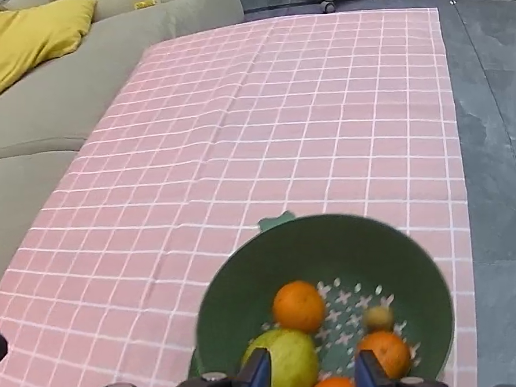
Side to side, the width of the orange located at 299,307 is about two inches.
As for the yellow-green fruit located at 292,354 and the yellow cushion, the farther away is the yellow cushion.
